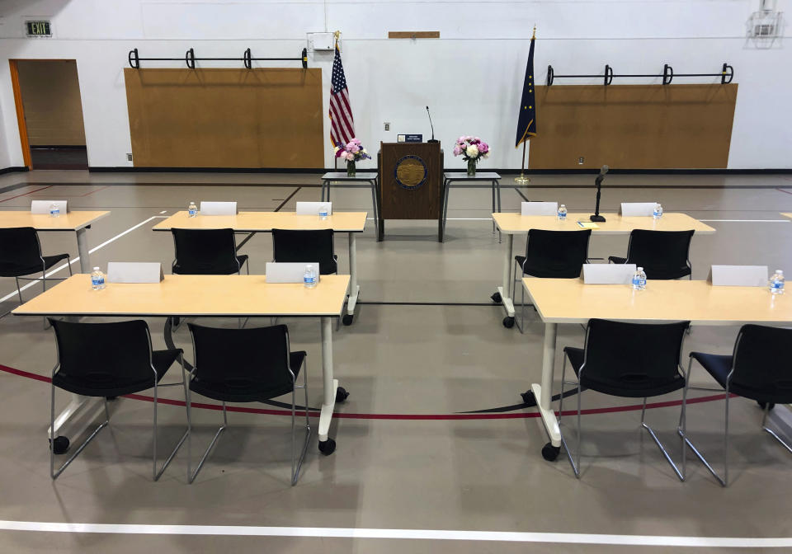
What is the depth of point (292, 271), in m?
3.746
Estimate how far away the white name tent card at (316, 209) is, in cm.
579.3
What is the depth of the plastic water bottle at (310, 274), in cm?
365.8
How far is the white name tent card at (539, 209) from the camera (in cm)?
571.9
